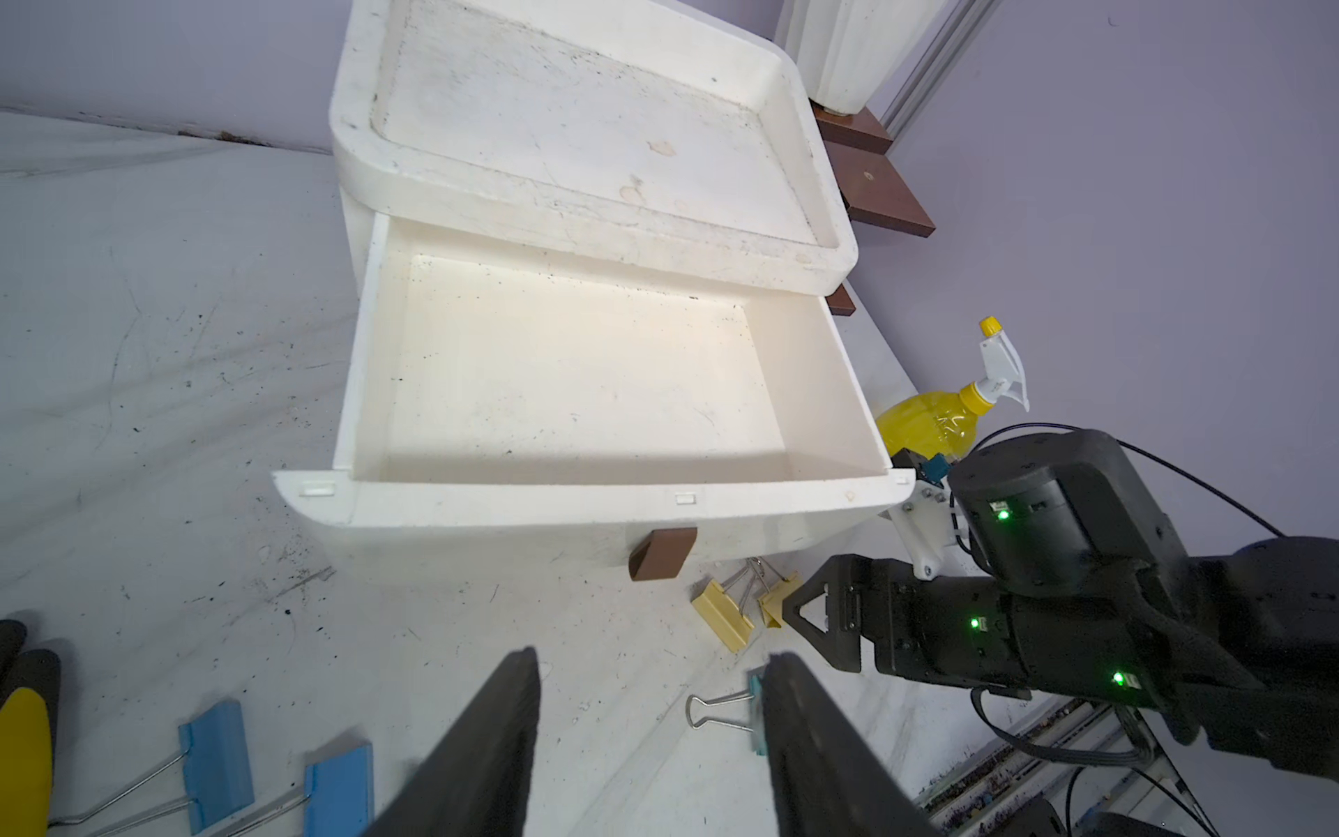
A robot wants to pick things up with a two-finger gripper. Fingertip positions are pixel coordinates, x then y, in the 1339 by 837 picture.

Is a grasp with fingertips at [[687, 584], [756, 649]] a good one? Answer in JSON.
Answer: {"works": true}

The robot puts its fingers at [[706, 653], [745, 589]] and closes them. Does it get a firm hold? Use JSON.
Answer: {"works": true}

